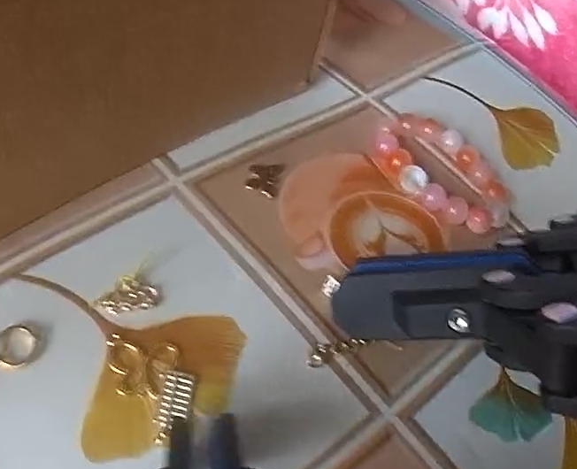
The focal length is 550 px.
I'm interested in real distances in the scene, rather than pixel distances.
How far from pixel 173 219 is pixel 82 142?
1.47 inches

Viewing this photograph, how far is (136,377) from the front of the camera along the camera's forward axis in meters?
0.133

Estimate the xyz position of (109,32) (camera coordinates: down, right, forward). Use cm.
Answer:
(-5.4, -4.4, 12.9)

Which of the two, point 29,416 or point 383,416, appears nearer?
point 29,416

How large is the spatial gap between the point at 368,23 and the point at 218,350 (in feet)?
0.682

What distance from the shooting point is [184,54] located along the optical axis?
15.7 centimetres

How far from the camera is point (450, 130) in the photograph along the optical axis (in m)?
0.224

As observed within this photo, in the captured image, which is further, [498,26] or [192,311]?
[498,26]

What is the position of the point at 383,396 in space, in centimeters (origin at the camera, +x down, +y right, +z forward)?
(4.4, 2.7, 14.5)

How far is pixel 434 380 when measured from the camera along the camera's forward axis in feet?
0.496

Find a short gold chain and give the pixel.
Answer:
(338, 349)

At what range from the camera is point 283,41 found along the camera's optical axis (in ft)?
0.620

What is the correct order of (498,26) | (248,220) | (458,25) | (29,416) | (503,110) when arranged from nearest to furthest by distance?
1. (29,416)
2. (248,220)
3. (503,110)
4. (458,25)
5. (498,26)

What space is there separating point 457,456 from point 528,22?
12.21 inches

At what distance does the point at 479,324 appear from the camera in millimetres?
122

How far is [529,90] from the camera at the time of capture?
10.71 inches

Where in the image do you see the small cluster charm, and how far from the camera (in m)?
(134,296), 0.148 m

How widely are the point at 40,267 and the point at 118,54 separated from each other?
66mm

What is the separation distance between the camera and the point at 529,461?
5.53 inches
